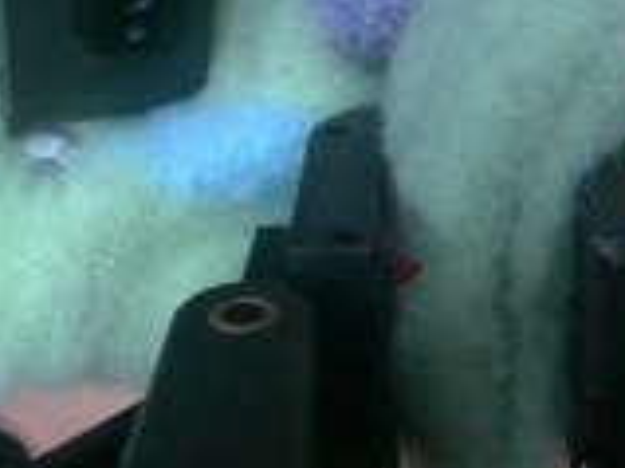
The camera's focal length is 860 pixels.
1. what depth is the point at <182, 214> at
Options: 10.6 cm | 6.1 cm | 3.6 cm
10.6 cm
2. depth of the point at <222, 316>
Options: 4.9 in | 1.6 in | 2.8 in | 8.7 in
2.8 in
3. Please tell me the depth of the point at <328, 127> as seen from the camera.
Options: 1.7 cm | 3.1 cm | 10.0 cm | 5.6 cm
10.0 cm
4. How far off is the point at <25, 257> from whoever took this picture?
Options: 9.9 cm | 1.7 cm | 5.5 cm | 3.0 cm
9.9 cm
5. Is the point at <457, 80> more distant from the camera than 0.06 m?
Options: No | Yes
Yes
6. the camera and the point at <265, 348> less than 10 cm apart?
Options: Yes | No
Yes
